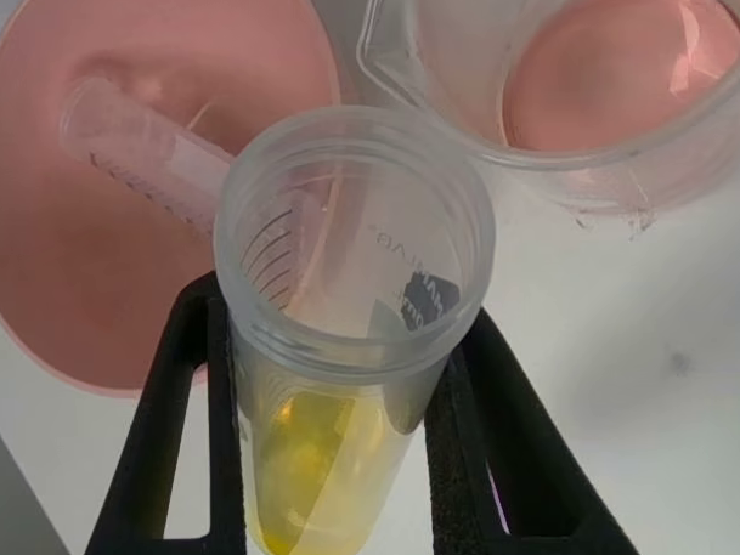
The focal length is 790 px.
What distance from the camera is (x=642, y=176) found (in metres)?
0.26

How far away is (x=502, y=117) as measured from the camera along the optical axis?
0.879 feet

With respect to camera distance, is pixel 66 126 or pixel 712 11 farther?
pixel 66 126

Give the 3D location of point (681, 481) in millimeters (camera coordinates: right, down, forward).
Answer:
(94, 63, 250)

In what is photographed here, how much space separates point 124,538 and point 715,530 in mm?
217

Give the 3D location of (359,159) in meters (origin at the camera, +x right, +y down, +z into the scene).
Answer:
(-0.002, -0.017, 0.116)

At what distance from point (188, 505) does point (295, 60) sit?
0.600ft

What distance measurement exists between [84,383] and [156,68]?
125mm

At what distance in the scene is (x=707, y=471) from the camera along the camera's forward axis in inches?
9.73

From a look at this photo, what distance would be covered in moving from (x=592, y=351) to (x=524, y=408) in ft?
0.56

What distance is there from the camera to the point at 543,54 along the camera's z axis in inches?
10.56

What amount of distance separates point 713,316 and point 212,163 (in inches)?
6.60

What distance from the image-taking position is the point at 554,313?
266 millimetres

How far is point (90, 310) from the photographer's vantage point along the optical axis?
0.28 metres

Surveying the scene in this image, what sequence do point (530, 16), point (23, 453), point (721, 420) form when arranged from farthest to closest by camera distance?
point (23, 453), point (530, 16), point (721, 420)

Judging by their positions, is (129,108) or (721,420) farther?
(129,108)

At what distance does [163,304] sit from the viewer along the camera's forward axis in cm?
29.4

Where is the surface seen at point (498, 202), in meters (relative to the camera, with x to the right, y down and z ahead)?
(0.042, -0.025, 0.274)

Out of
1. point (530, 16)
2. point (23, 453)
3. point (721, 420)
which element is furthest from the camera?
point (23, 453)

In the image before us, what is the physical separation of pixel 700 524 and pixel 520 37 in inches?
6.39

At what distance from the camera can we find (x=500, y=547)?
3.08 inches

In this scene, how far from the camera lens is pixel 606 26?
0.26 metres
